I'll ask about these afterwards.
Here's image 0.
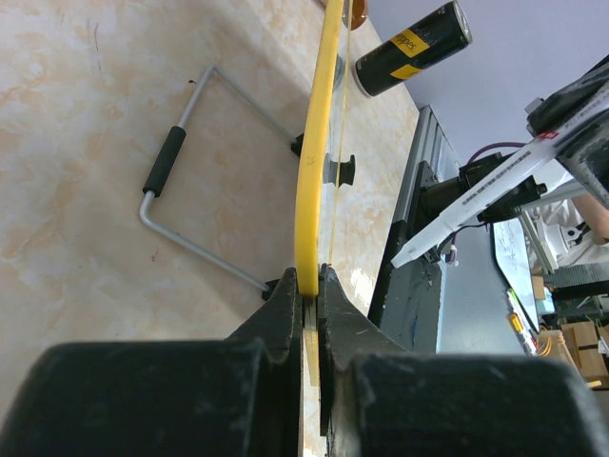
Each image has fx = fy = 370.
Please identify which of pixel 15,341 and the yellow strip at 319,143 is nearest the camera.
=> The yellow strip at 319,143, it seems.
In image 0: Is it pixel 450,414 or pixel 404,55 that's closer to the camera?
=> Going with pixel 450,414.
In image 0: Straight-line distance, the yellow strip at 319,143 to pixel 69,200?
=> Close to 14.9 centimeters.
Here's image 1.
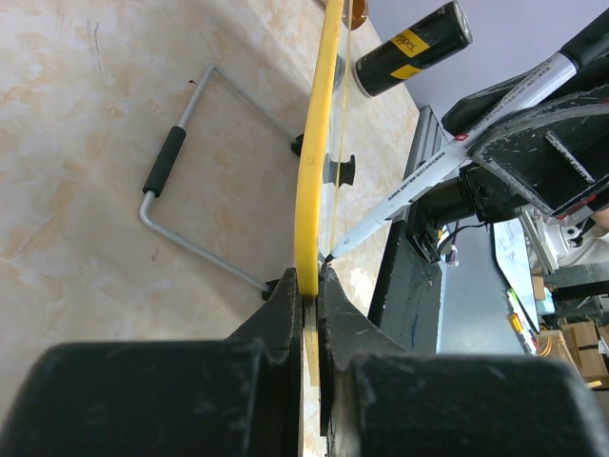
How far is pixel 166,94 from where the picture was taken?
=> Depth: 25.0 centimeters.
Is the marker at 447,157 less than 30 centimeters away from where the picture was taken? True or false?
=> True.
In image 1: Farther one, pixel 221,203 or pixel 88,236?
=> Looks like pixel 221,203.
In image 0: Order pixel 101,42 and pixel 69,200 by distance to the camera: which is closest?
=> Pixel 69,200 is nearer the lens.
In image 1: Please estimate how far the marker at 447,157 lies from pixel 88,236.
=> Straight line: 17.5 centimeters.
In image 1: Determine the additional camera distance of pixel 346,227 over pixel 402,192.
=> 22.2 centimeters farther.
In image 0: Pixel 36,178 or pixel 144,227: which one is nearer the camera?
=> Pixel 36,178 is closest.
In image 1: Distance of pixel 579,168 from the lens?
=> I'd say 16.4 centimeters.
